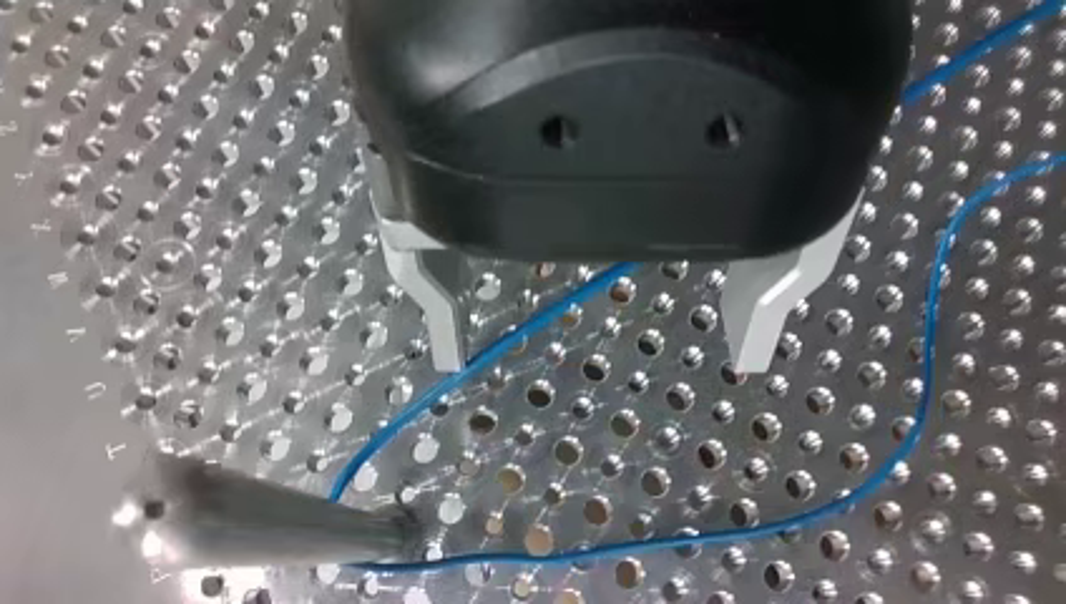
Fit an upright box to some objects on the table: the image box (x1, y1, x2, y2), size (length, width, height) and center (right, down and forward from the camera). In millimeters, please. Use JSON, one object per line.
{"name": "metal cylinder", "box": [113, 453, 415, 569], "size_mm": [13, 12, 156], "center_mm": [-38, 45, 151]}

